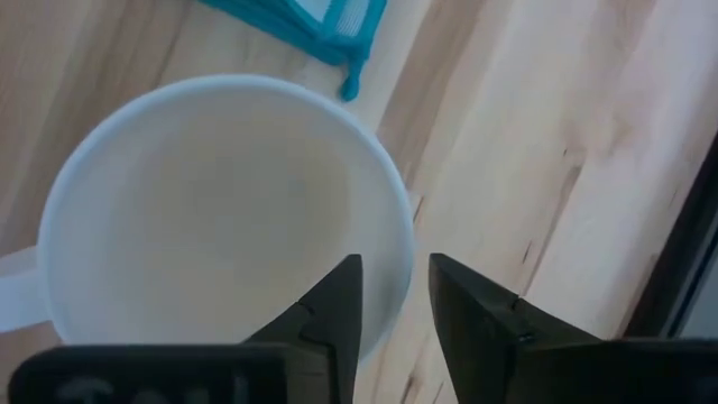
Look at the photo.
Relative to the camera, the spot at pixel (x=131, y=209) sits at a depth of 103 mm.
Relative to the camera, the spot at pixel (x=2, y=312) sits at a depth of 86 mm.
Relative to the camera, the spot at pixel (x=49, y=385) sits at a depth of 36 mm.
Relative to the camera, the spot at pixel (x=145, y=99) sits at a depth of 76 mm.
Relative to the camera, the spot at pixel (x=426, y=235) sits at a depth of 203 mm.
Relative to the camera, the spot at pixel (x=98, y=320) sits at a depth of 91 mm.
